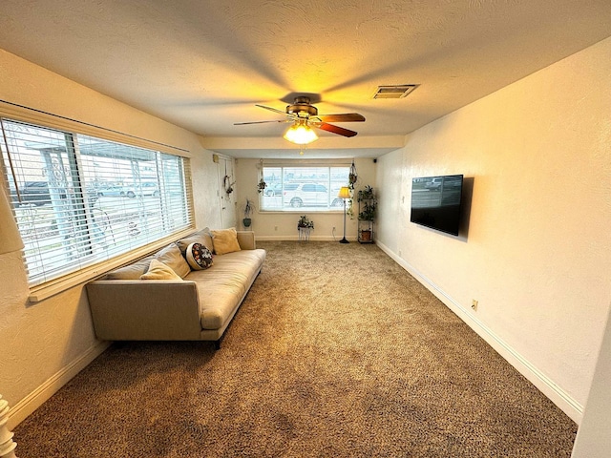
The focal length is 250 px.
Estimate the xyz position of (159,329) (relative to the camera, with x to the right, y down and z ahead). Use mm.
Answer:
(-1231, 852, 2119)

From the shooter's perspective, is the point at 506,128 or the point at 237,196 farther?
the point at 237,196

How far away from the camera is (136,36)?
1.35 metres

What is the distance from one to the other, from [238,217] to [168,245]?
3212mm

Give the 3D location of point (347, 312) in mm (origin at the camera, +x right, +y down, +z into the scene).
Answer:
(473, 951, 2852)

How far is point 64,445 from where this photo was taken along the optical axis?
4.63 ft

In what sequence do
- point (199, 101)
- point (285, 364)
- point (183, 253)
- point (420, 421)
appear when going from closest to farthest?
point (420, 421) → point (285, 364) → point (199, 101) → point (183, 253)

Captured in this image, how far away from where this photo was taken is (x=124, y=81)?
1.95 meters

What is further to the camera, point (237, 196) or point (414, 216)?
point (237, 196)

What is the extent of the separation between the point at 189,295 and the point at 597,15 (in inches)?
115

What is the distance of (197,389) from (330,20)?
7.91ft

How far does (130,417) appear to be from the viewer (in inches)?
61.9

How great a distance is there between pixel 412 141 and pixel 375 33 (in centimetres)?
292

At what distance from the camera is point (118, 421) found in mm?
1546

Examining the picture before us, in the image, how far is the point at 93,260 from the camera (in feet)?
7.24

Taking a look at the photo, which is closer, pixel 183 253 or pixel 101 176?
pixel 101 176

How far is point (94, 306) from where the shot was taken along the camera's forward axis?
2086 millimetres

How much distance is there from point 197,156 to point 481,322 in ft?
14.3

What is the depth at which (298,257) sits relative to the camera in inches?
198

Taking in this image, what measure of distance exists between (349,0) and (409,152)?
335 centimetres

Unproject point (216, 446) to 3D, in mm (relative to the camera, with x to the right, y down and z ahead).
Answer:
(-497, 1210, 1396)

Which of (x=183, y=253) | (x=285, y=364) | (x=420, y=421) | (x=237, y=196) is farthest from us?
(x=237, y=196)

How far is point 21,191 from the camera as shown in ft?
5.40
